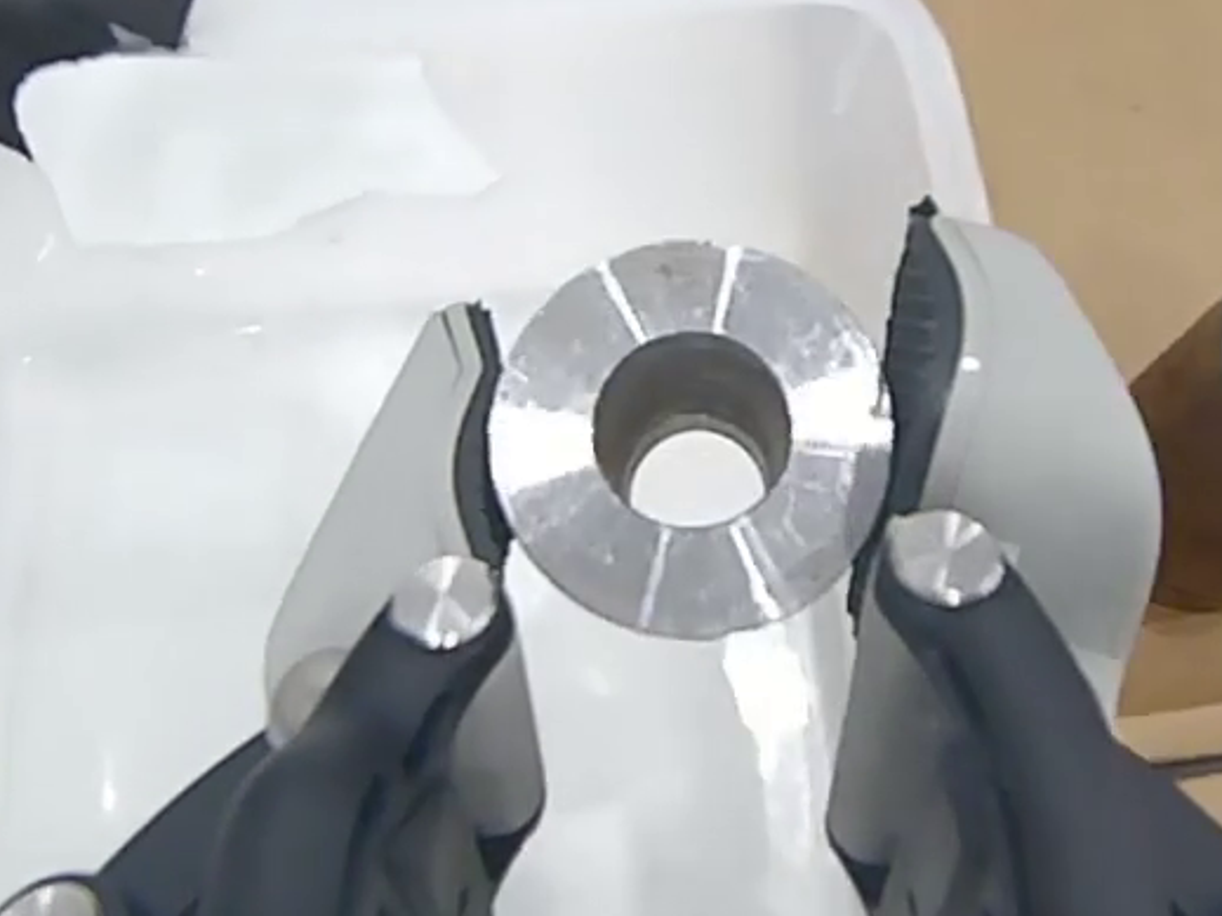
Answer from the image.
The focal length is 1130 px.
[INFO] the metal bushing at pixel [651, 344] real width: 4 centimetres
